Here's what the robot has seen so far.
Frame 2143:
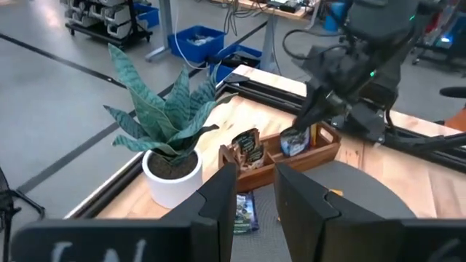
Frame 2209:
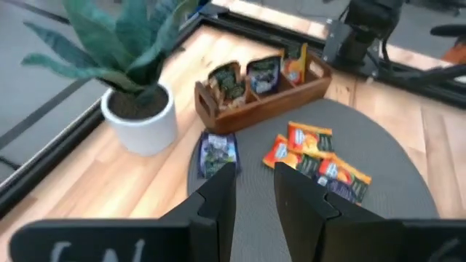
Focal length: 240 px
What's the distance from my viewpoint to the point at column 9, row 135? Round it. 1.25 metres
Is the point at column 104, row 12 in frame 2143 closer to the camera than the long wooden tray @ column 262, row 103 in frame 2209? no
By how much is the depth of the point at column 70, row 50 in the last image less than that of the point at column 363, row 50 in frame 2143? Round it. 0.08 metres
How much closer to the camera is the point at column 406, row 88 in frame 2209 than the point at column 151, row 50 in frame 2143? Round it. 2.29 metres
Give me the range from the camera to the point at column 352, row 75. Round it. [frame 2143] 0.33 metres
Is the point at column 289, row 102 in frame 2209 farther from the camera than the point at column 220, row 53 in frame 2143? no
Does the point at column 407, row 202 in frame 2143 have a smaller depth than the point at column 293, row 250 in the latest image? no
